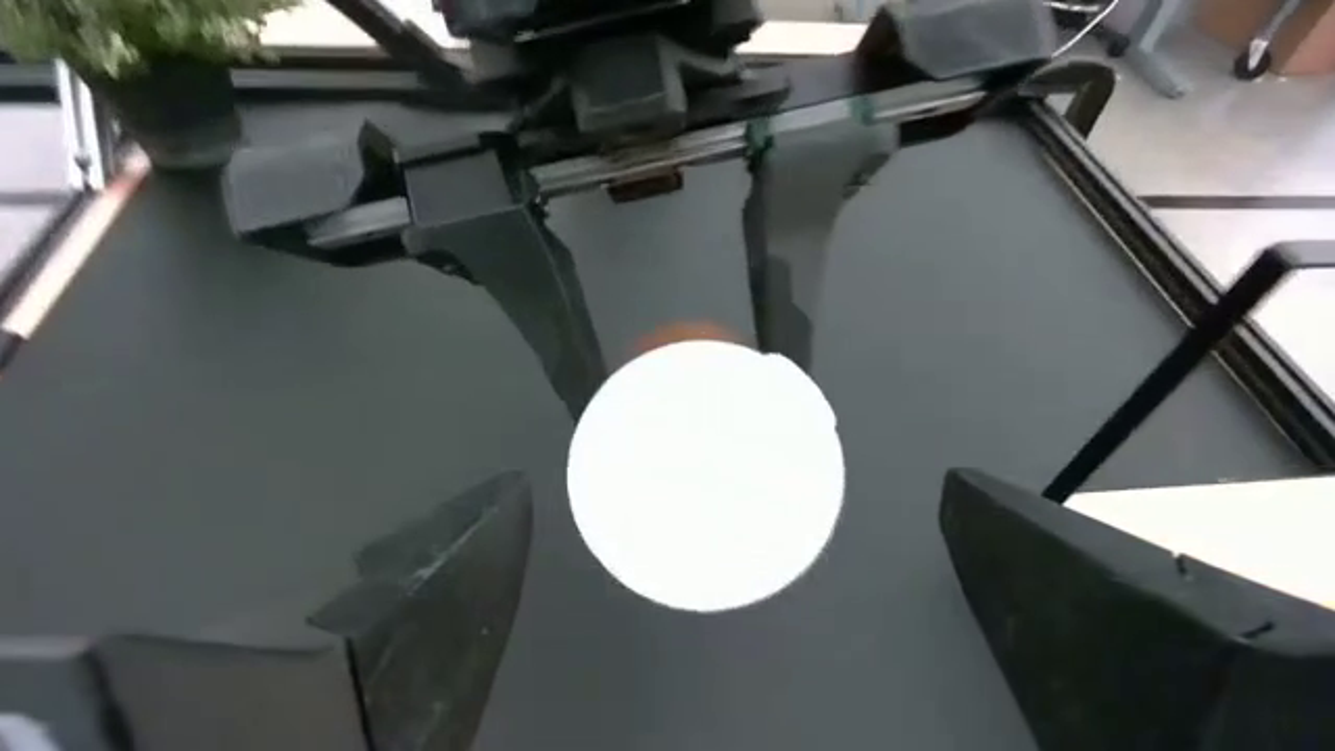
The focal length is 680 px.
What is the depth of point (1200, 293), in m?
0.44
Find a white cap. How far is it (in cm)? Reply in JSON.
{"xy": [708, 478], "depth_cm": 10.4}
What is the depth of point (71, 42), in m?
0.36
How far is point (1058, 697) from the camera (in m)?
0.08
